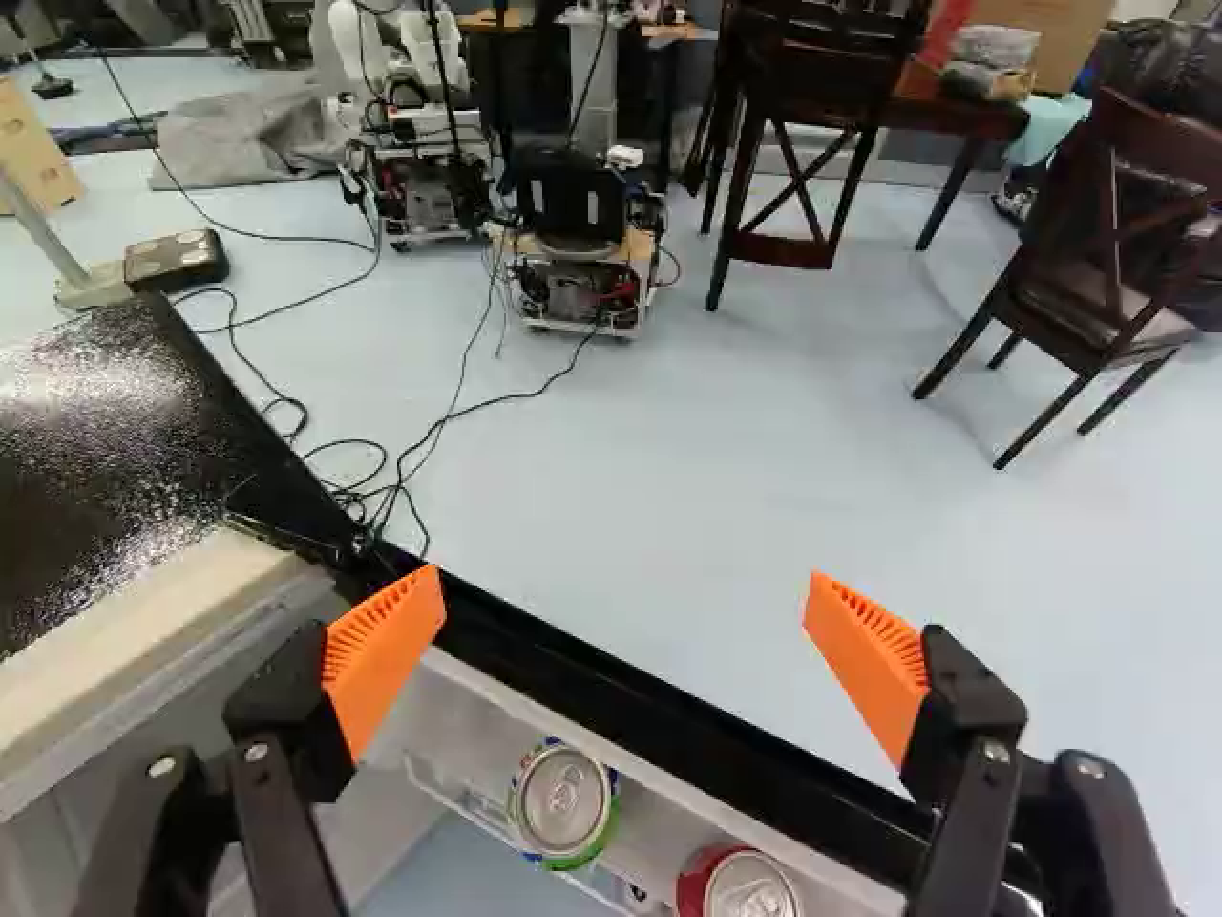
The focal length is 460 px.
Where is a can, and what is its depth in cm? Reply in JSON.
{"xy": [562, 793], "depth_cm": 25.4}
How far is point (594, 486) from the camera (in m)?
1.33
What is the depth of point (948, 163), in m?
2.74
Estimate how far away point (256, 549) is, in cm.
27.3
